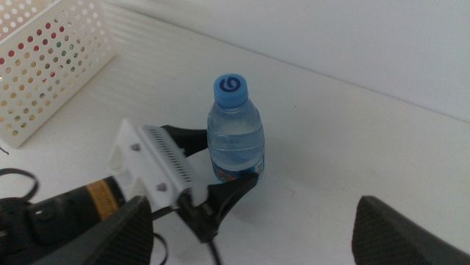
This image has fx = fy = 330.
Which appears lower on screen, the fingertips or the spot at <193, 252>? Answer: The spot at <193, 252> is lower in the photo.
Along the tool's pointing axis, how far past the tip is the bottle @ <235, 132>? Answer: The bottle @ <235, 132> is 7.9 inches ahead.
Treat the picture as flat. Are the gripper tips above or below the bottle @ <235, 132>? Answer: The gripper tips appear below the bottle @ <235, 132> in the picture.
